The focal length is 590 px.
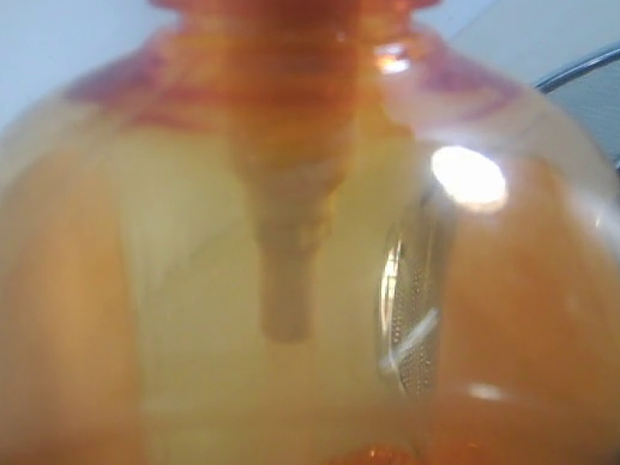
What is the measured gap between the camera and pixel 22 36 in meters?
0.36

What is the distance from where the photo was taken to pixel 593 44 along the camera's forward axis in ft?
1.27

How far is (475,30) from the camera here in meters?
0.49

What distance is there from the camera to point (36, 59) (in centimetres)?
37.2

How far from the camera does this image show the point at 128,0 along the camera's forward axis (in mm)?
382
